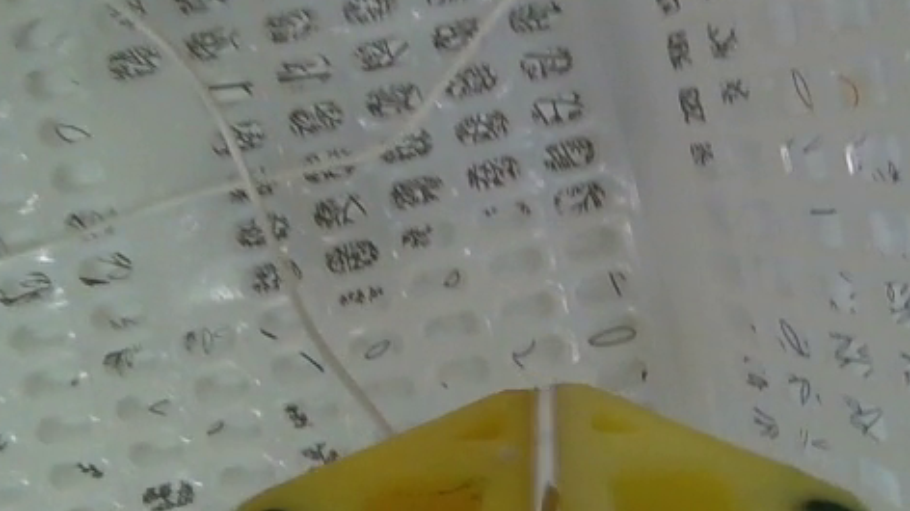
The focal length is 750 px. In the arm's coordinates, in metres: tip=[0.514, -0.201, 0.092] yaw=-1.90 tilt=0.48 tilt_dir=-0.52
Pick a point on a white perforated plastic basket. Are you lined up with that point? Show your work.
White perforated plastic basket: at (781, 172)
Going straight down, the gripper lands at: (516, 321)
Error right in the image ≈ 0.039 m
Error up in the image ≈ 0.030 m
Image right, in the arm's axes = (cos(yaw), sin(yaw)) = (cos(-1.90), sin(-1.90)) = (-0.323, -0.946)
Image up, in the arm's axes = (-sin(yaw), cos(yaw)) = (0.946, -0.323)
Move = error right * image right + error up * image up = 0.039 * (-0.323, -0.946) + 0.030 * (0.946, -0.323) = (0.016, -0.047) m
New position = tip + move = (0.514, -0.201) + (0.016, -0.047) = (0.530, -0.248) m
Length of the move = sqrt(0.016^2 + (-0.047)^2) = 0.050 m
Lined up (within 0.02 m)? 0.050 >= 0.02, so no
